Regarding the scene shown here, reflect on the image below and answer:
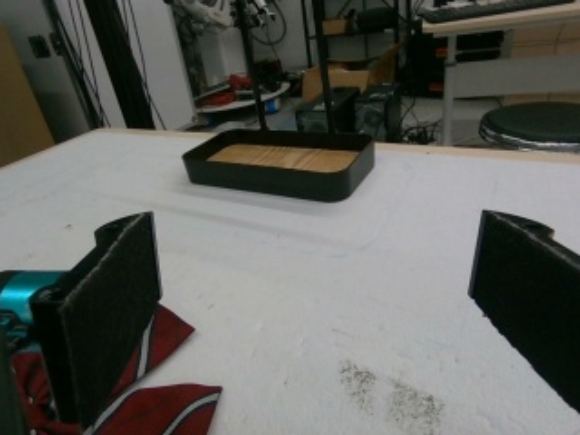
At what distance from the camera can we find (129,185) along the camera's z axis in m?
0.47

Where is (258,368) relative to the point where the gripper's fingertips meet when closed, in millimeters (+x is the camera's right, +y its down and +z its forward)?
(-21, 76, 101)

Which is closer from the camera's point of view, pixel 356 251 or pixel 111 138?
pixel 356 251

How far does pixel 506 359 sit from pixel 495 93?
1808mm

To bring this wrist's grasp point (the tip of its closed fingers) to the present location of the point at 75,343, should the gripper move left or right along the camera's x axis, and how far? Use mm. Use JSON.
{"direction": "left", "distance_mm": 40}

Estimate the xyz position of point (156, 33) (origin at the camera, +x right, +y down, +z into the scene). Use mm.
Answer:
(-757, -1044, 2193)

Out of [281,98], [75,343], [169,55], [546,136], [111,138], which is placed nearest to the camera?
[75,343]

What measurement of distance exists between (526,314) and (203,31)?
313.6 centimetres

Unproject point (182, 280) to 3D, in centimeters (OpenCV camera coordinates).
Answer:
(-8.1, 4.7, 29.2)

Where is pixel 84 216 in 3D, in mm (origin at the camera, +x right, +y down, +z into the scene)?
(-220, -1, 411)

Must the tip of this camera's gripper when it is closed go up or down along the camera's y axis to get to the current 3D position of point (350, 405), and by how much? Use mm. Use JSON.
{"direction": "down", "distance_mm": 83}

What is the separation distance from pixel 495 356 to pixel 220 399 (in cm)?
14.1

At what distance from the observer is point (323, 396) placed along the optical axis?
0.638 feet

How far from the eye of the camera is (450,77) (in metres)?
1.70

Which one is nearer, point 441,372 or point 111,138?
point 441,372

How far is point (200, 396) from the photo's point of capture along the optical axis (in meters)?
0.20

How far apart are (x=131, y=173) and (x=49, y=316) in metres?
0.48

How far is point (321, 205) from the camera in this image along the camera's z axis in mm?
362

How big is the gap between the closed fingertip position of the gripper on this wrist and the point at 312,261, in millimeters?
180

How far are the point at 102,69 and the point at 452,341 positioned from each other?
65.75 inches

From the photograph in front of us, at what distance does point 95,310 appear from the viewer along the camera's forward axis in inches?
2.74

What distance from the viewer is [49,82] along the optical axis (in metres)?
2.00

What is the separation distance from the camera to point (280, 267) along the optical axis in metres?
0.29

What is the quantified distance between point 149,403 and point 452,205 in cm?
26.7

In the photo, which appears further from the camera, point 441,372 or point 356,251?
point 356,251

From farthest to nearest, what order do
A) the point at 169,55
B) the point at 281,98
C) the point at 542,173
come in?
1. the point at 281,98
2. the point at 169,55
3. the point at 542,173

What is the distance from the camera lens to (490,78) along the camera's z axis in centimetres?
169.0
